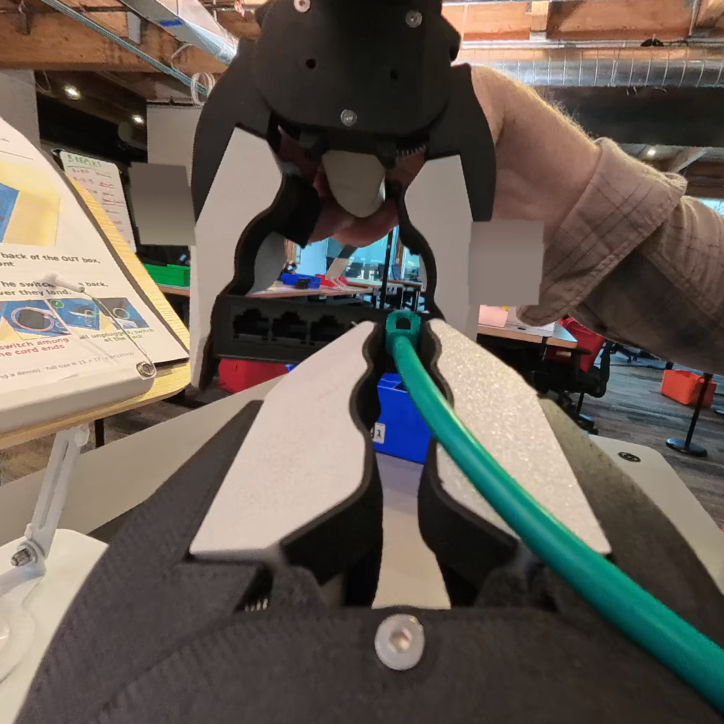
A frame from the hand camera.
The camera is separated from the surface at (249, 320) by 0.15 m.
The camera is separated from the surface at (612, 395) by 3.84 m.
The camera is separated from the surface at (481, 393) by 0.09 m.
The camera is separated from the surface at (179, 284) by 2.52 m.
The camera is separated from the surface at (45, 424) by 0.25 m.
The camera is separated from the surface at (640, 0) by 3.04 m.
